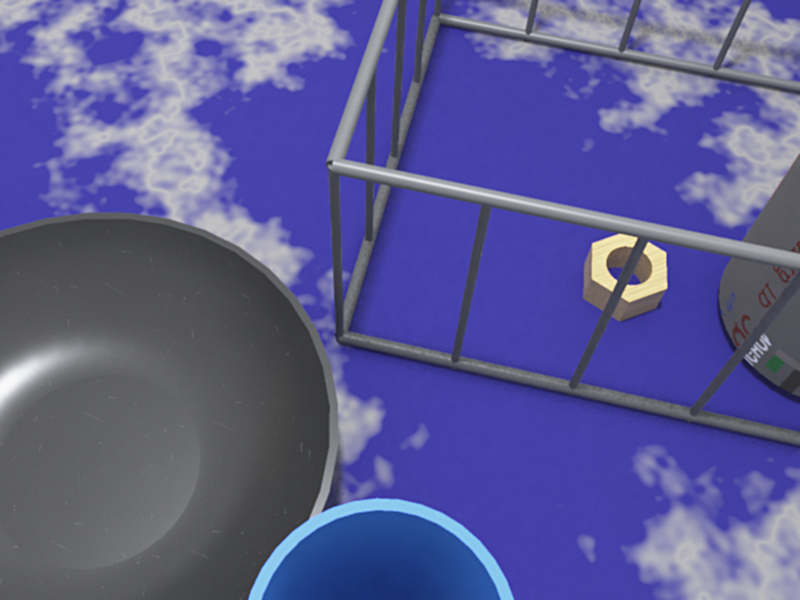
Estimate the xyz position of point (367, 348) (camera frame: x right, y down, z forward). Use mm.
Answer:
(-14, 21, 379)

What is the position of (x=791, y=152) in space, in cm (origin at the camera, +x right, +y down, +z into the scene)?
(19.5, -7.3, 44.5)

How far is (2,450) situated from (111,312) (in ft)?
0.222

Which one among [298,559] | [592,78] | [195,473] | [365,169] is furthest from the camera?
[592,78]

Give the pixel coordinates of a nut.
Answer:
[644,272]

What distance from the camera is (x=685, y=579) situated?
335 millimetres

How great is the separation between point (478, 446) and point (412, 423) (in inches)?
1.11

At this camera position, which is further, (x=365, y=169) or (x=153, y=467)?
(x=153, y=467)

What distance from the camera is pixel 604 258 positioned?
1.270ft

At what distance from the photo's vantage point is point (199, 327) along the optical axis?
1.201 ft

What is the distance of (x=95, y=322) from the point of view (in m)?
0.369

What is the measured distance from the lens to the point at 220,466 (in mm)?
345

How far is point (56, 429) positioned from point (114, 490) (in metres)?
0.036

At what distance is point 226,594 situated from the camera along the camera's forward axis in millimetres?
304

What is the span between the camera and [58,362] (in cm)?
36.5

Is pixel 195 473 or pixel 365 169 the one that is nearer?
pixel 365 169

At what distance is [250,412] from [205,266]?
62mm

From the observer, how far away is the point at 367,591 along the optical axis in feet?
0.925
